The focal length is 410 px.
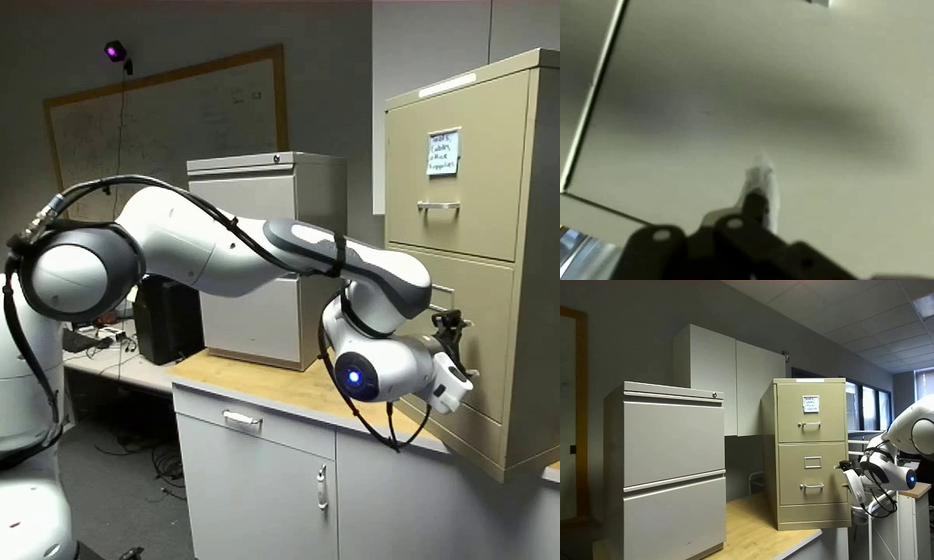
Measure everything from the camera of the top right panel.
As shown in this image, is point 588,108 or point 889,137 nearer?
point 889,137

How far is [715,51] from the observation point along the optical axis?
0.668 ft

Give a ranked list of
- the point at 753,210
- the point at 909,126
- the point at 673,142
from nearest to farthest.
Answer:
1. the point at 753,210
2. the point at 909,126
3. the point at 673,142

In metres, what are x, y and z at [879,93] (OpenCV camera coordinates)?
(0.061, -0.022, 0.186)

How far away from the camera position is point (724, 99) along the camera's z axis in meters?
0.202

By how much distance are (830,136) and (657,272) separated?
0.384ft

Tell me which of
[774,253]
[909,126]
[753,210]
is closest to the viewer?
[774,253]

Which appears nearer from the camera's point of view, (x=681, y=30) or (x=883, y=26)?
(x=883, y=26)

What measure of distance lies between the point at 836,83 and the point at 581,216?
0.461 feet

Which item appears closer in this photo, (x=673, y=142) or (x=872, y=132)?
(x=872, y=132)

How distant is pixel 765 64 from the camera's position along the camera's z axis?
0.198 m

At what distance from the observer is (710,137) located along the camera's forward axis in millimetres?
203

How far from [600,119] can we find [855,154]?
12.6cm

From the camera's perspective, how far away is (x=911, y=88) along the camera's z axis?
183 mm

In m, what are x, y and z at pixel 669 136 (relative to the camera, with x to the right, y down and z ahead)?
(-0.037, -0.002, 0.208)

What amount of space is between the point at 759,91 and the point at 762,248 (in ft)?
0.362

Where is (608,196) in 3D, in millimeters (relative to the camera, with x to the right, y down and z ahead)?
(-68, 28, 214)

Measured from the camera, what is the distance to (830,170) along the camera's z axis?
0.626 feet

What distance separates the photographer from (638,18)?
212 millimetres

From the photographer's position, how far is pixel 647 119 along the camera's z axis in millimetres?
210

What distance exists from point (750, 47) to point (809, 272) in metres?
0.135

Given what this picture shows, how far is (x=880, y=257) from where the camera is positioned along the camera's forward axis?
185 millimetres

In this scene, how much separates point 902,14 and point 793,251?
13.8cm
